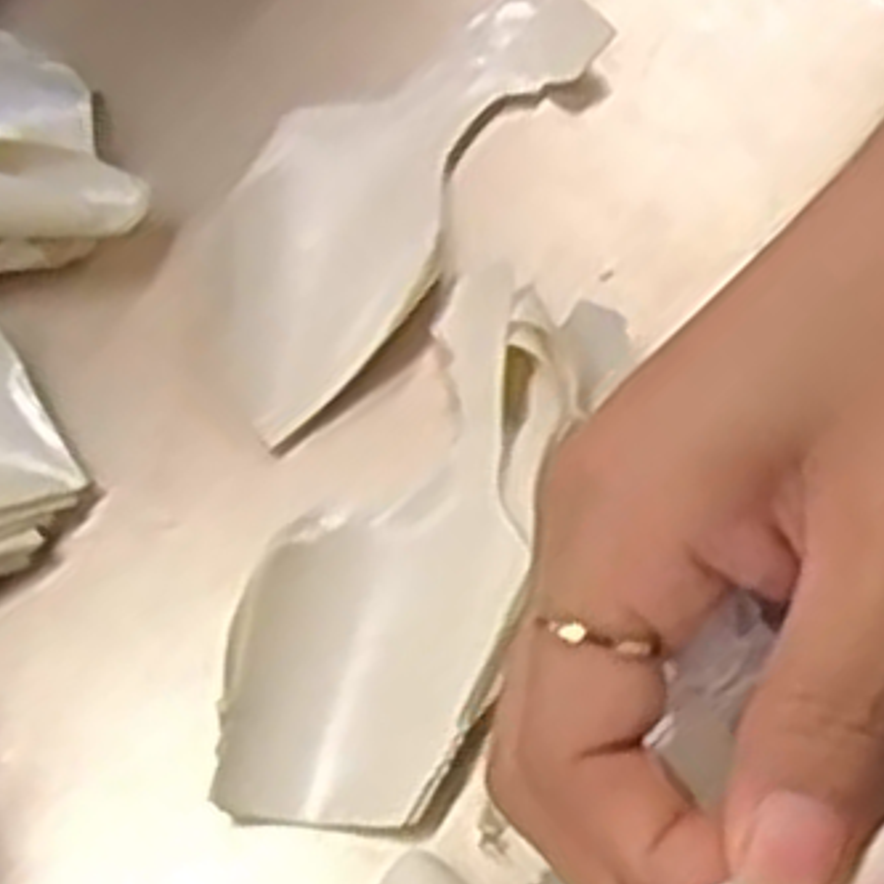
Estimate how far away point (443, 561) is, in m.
0.520
